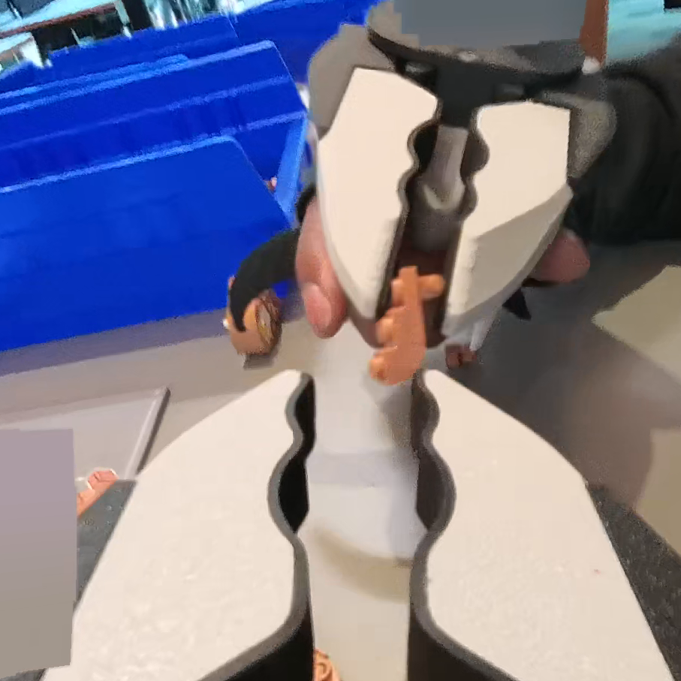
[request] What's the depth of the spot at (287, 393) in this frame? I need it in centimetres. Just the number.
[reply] 11.5
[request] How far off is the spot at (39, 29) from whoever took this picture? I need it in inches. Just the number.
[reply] 149.9
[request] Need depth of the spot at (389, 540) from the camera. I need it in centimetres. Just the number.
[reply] 22.5
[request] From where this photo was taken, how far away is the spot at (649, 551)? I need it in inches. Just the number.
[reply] 3.0
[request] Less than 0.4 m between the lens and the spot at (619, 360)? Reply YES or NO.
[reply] YES
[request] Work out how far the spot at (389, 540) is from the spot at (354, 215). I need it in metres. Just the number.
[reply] 0.131
